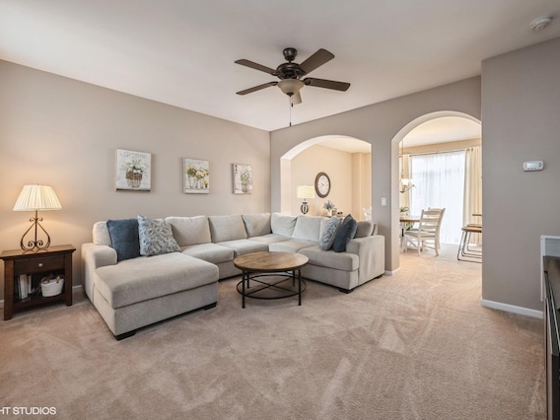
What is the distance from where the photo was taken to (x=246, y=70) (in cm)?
305

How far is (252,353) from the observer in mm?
2033

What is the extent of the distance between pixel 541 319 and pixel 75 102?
570cm

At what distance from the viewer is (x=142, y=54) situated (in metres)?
2.78

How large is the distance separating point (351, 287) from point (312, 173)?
4.07 metres

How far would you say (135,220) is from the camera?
3.47 m

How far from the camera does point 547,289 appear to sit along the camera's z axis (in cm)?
159

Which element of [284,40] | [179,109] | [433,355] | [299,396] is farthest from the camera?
[179,109]

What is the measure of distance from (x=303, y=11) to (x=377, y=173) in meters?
2.65

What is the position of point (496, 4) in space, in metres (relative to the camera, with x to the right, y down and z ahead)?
(1.66, -1.57, 1.96)

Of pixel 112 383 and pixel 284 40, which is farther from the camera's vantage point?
pixel 284 40

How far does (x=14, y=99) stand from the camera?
9.99ft

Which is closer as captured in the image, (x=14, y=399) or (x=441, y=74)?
(x=14, y=399)

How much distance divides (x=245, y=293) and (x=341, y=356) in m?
1.41

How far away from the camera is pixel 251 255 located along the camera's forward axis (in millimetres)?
3370

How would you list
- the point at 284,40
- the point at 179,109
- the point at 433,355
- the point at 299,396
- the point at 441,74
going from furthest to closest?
1. the point at 179,109
2. the point at 441,74
3. the point at 284,40
4. the point at 433,355
5. the point at 299,396

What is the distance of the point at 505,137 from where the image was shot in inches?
105

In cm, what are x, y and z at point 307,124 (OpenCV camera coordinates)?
(54, -165, 511)

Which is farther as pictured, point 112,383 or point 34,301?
point 34,301

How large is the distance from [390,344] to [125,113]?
14.0 ft

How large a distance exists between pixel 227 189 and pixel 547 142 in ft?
14.5

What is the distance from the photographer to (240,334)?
231 cm

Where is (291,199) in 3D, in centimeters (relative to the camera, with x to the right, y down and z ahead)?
(28, -24, 622)
